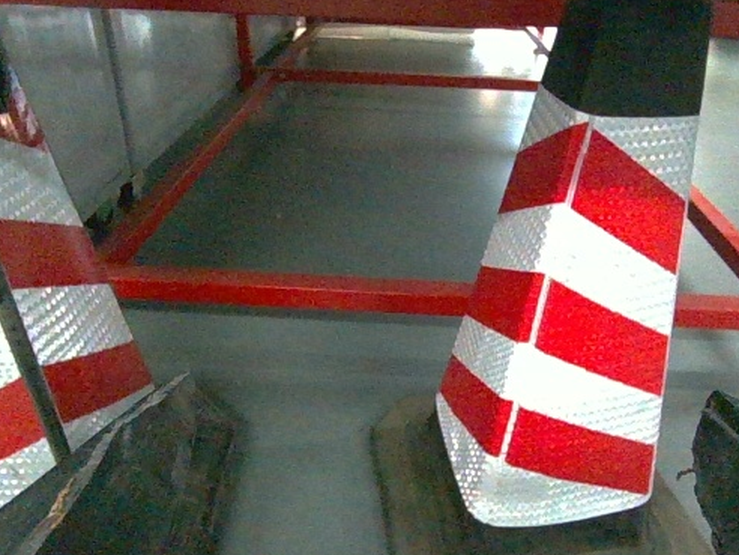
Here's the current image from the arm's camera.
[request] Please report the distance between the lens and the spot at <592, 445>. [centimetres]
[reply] 58.0 cm.
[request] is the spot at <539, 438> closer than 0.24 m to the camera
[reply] No.
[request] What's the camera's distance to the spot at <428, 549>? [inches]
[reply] 26.4 in.
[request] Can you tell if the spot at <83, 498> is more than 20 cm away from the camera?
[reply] No.
